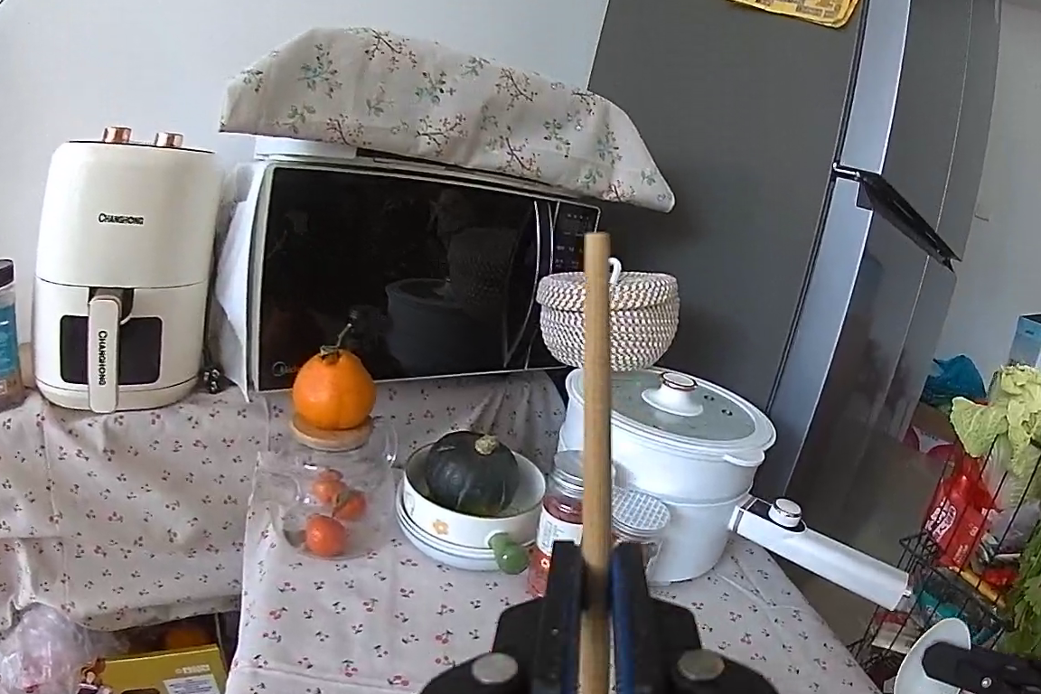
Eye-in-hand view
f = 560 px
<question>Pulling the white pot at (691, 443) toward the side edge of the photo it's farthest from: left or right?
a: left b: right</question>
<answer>a: left</answer>
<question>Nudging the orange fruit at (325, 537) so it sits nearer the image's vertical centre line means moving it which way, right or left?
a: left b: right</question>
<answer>b: right</answer>
